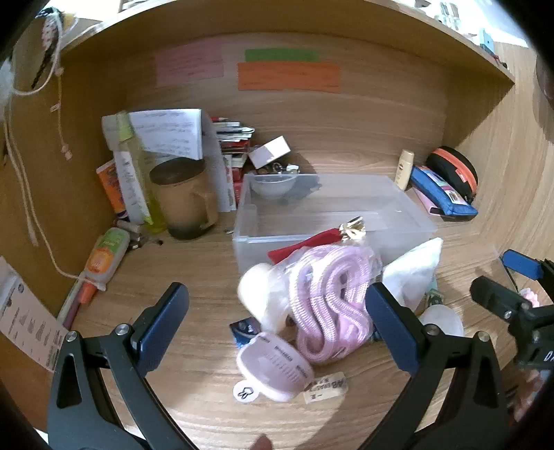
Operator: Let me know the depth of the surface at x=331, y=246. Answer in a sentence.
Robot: The surface at x=331, y=246 lies at roughly 158 mm from the camera.
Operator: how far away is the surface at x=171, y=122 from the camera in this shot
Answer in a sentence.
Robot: The range from the camera to the surface at x=171, y=122 is 229 mm.
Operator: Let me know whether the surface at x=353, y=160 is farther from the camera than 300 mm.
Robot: yes
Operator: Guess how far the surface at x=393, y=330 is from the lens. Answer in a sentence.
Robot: From the viewpoint of this photo, the surface at x=393, y=330 is 70 mm away.
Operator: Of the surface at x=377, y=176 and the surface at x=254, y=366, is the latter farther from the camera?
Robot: no
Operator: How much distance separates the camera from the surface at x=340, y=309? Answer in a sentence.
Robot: From where the picture was taken, the surface at x=340, y=309 is about 155 mm away.
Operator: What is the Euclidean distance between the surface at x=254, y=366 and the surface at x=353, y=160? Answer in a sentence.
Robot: The surface at x=254, y=366 and the surface at x=353, y=160 are 460 mm apart.
